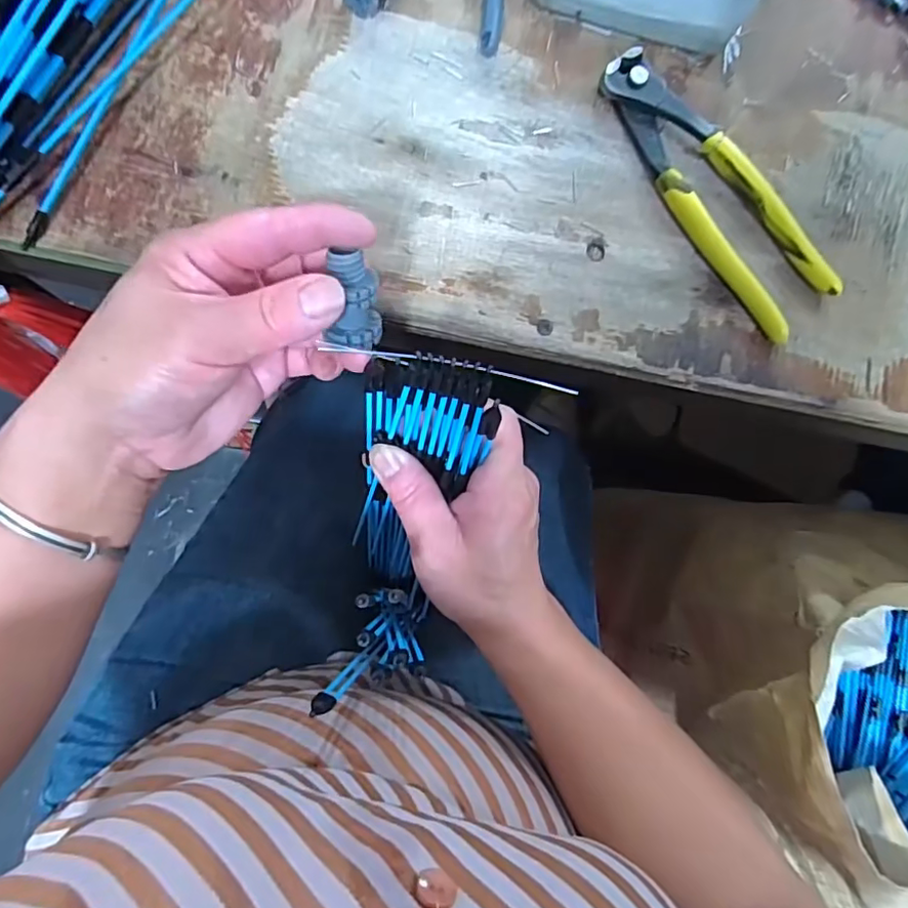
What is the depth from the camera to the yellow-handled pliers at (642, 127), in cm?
30.3
